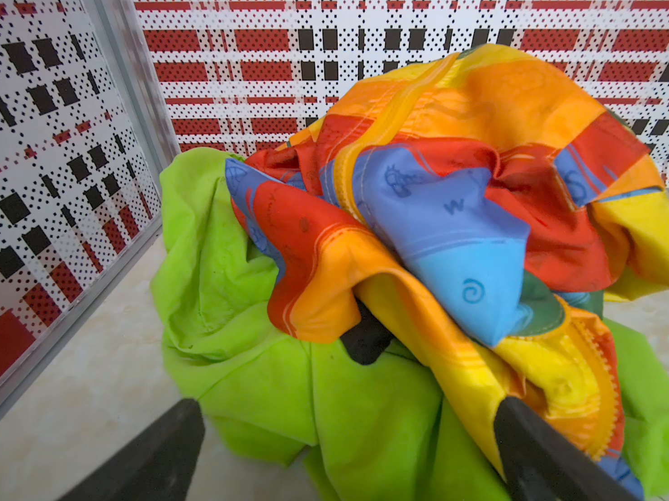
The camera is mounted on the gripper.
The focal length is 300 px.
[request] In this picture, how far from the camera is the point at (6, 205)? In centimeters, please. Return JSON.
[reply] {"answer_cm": 28.1}
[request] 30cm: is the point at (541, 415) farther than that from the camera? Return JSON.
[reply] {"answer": false}
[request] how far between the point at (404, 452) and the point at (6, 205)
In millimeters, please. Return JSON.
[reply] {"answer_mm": 373}
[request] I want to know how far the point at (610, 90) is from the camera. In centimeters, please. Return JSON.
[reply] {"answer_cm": 39.2}
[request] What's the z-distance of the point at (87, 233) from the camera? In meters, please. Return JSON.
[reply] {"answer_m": 0.364}
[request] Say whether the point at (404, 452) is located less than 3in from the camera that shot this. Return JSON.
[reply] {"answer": false}
